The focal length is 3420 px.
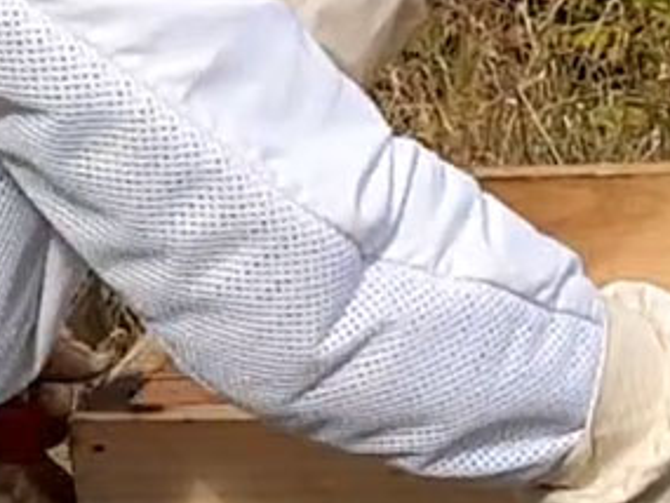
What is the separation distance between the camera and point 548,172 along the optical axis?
2.62 m

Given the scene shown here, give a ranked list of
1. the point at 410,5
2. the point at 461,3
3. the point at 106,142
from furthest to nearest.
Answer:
the point at 461,3 → the point at 410,5 → the point at 106,142

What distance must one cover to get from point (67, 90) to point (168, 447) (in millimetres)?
524

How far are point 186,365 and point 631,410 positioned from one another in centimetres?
25

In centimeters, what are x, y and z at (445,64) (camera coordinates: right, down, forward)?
(16, -28, 507)

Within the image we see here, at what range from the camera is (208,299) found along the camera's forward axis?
1644 mm

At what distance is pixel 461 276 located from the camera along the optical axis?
1.68m

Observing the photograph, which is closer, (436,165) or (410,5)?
(436,165)

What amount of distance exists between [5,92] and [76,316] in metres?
1.09

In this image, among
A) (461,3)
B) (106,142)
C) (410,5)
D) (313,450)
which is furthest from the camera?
(461,3)

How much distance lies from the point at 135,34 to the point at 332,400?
0.22 m

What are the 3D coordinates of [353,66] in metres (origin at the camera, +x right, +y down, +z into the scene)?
(0.02, -0.15, 2.73)

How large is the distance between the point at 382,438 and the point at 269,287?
128 mm

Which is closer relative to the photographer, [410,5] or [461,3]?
[410,5]

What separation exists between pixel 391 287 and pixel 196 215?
11cm

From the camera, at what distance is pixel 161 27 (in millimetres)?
1584

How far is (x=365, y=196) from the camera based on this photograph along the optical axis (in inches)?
64.5

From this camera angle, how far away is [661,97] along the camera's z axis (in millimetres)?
4858

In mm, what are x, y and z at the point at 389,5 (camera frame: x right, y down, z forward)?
(43, -196, 2731)

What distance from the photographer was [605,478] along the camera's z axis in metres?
1.80

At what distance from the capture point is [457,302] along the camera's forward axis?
5.49ft

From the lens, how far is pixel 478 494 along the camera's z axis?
6.52 feet

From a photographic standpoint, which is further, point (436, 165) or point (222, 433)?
point (222, 433)
